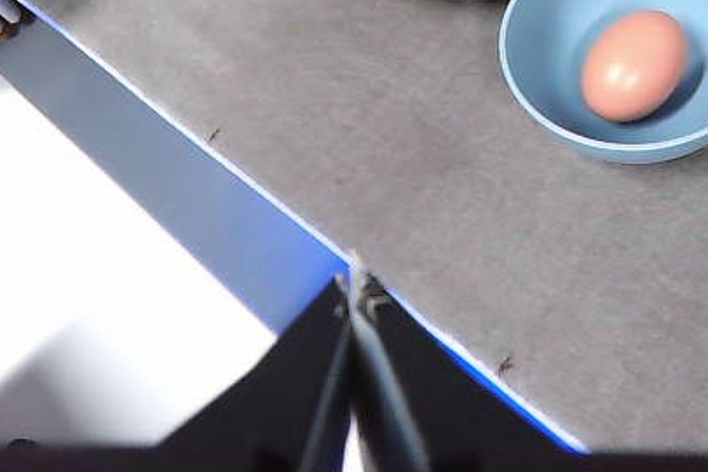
Prompt: I need the width of the brown egg. Answer in centimeters. Tell me briefly.
Response: About 4.2 centimeters.

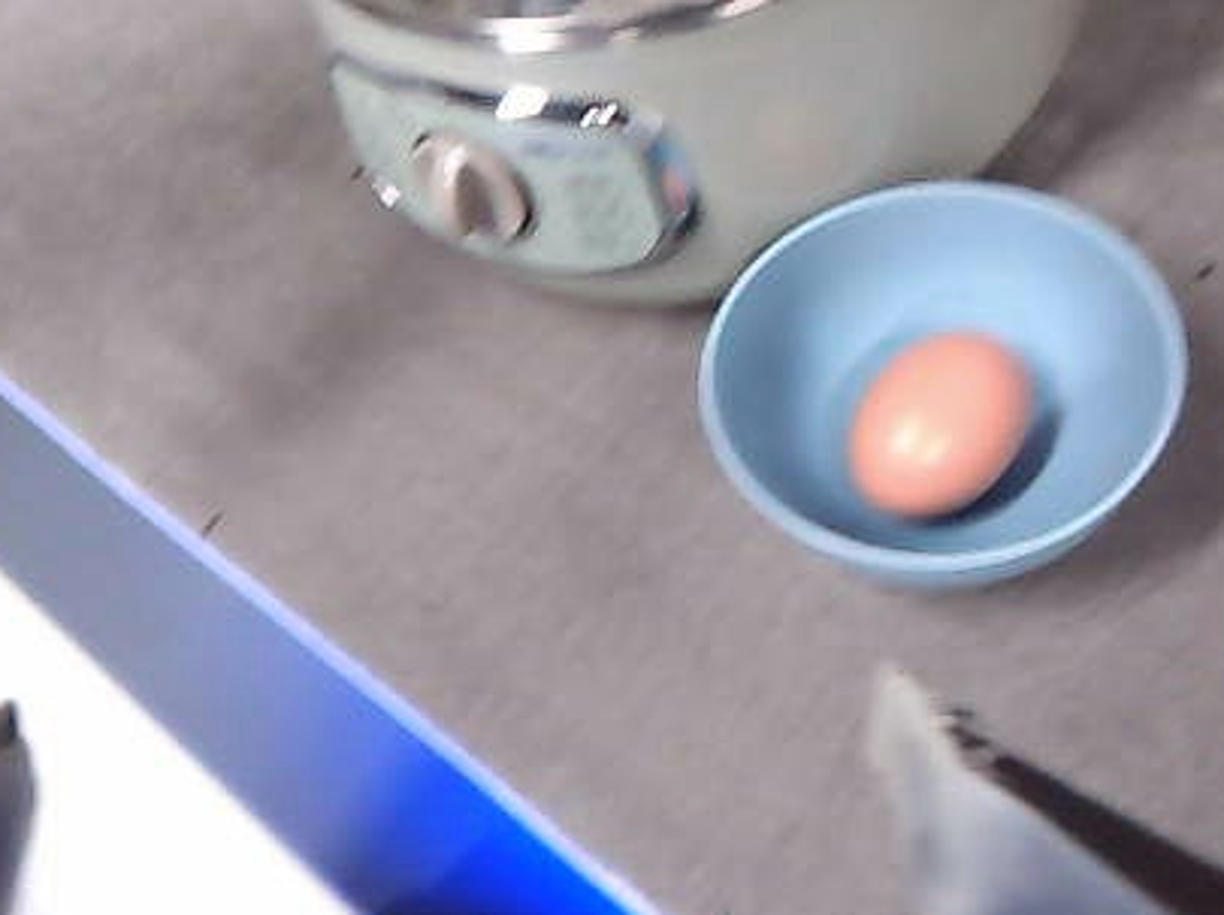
Prompt: I need the width of the egg. Answer in centimeters. Tell me briefly.
Response: About 4.3 centimeters.

